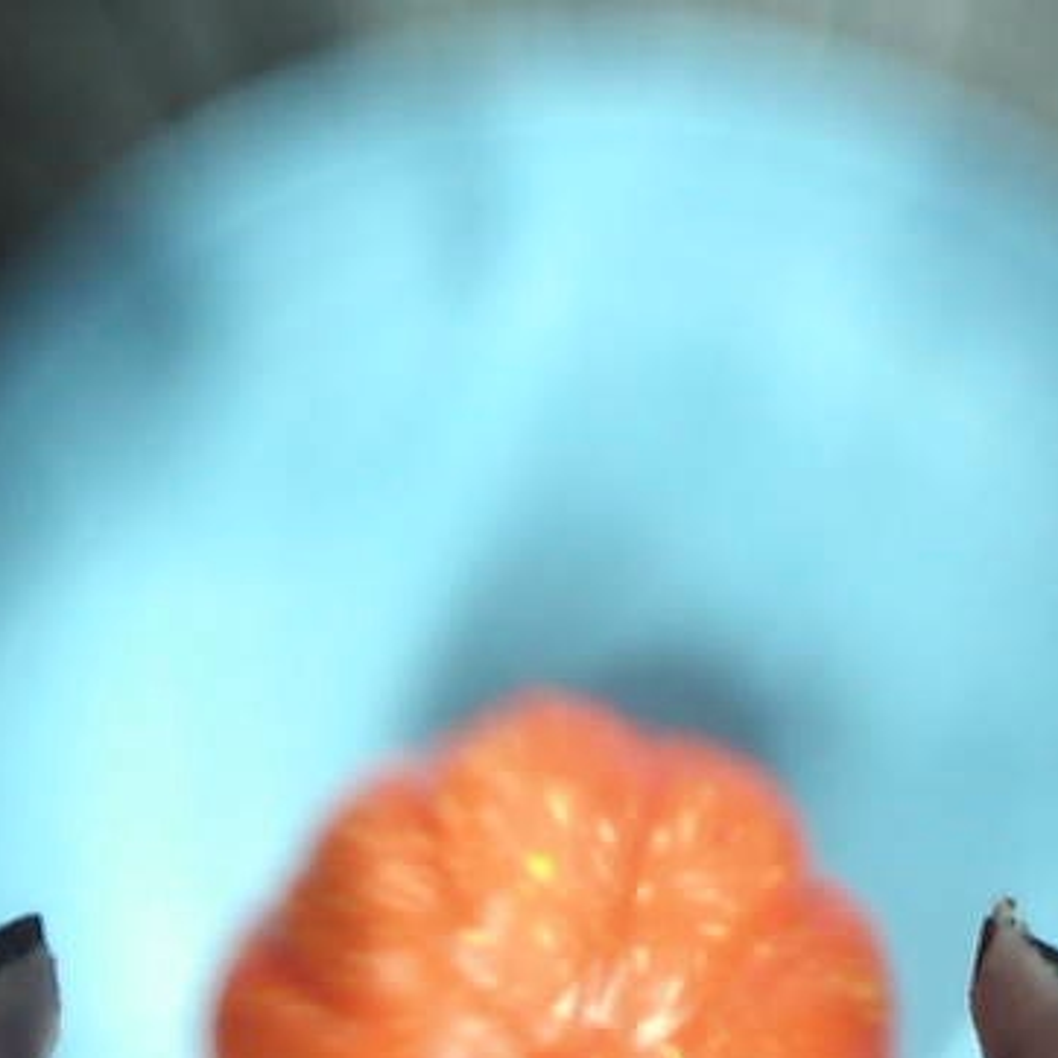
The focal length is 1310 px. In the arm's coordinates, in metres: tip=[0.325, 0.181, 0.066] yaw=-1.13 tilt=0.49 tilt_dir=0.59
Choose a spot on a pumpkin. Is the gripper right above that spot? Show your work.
Pumpkin: at (553, 1041)
Spot straight below the gripper: (519, 952)
Error right in the picture ≈ 0.003 m
Error up in the picture ≈ -0.009 m
Picture right, in the arm's axes = (cos(yaw), sin(yaw)) = (cos(-1.13), sin(-1.13)) = (0.427, -0.904)
Picture up, in the arm's axes = (-sin(yaw), cos(yaw)) = (0.904, 0.427)
Move = error right × picture right + error up × picture up = 0.003 × (0.427, -0.904) + (-0.009) × (0.904, 0.427) = (-0.007, -0.007) m
New position = tip + move = (0.325, 0.181) + (-0.007, -0.007) = (0.318, 0.174) m
Length of the move = √((-0.007)² + (-0.007)²) = 0.010 m
Lined up (within 0.02 m)? 0.010 < 0.02, so yes
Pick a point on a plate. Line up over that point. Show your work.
Plate: at (732, 524)
Spot straight below the gripper: (519, 952)
Error right in the picture ≈ 0.026 m
Error up in the picture ≈ 0.057 m
Picture right, in the arm's axes = (cos(yaw), sin(yaw)) = (cos(-1.13), sin(-1.13)) = (0.427, -0.904)
Picture up, in the arm's axes = (-sin(yaw), cos(yaw)) = (0.904, 0.427)
Move = error right × picture right + error up × picture up = 0.026 × (0.427, -0.904) + 0.057 × (0.904, 0.427) = (0.063, 0.001) m
New position = tip + move = (0.325, 0.181) + (0.063, 0.001) = (0.388, 0.182) m
Length of the move = √(0.063² + 0.001²) = 0.063 m
Lined up already (within 0.02 m)? 0.063 ≥ 0.02, so no
